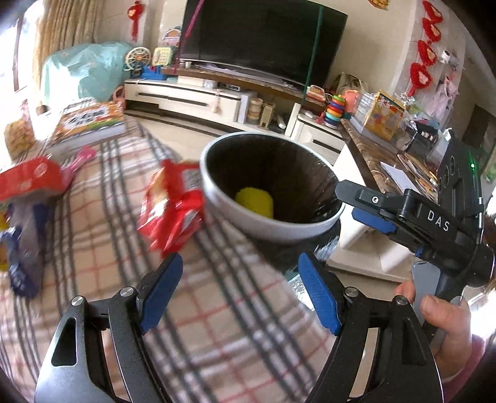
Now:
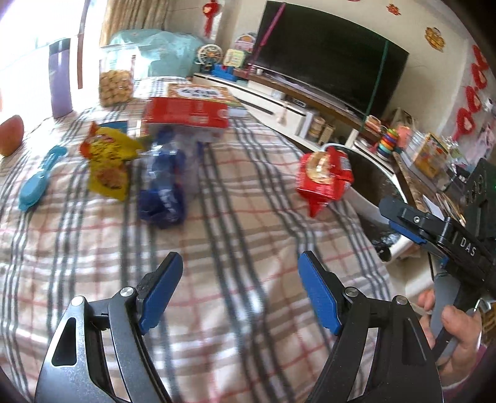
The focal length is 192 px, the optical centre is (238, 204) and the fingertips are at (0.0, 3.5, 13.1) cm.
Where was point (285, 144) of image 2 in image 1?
[155, 157]
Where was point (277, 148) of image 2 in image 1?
[141, 168]
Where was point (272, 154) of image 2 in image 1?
[131, 180]
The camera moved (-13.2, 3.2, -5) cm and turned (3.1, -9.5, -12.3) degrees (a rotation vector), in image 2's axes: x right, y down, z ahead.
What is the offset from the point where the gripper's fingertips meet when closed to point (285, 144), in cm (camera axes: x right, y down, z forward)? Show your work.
Match in image 1: (155, 157)
Lens distortion: too large to triangulate
Estimated depth ≈ 29.8 cm
Right of the camera ≈ 7.7 cm
Down from the camera ≈ -9.8 cm
From the fingertips = (right, down, depth) − fingertips = (7.7, -9.8, 29.8) − (0.0, 3.5, 13.1) = (7.7, -13.3, 16.7) cm
Would the fingertips close on that exact spot? no
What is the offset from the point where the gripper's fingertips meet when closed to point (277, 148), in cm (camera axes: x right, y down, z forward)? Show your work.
Match in image 1: (141, 168)
Lens distortion: too large to triangulate
Estimated depth ≈ 28.1 cm
Right of the camera ≈ 6.0 cm
Down from the camera ≈ -8.5 cm
From the fingertips = (right, down, depth) − fingertips = (6.0, -8.5, 28.1) − (0.0, 3.5, 13.1) = (6.0, -12.0, 15.0) cm
Would the fingertips close on that exact spot? no
